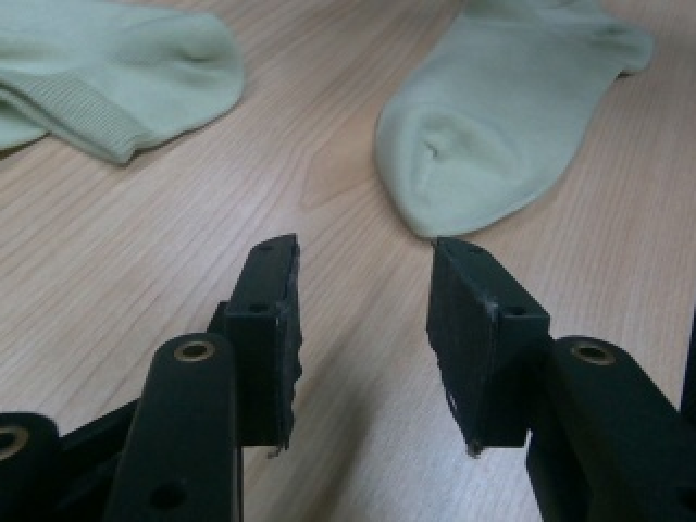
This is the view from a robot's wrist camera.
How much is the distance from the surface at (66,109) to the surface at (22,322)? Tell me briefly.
approx 3.0 inches

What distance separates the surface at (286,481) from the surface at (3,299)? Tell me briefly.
roughly 3.5 inches

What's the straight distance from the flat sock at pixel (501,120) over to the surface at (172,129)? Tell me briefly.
Estimated: 5.0 inches.

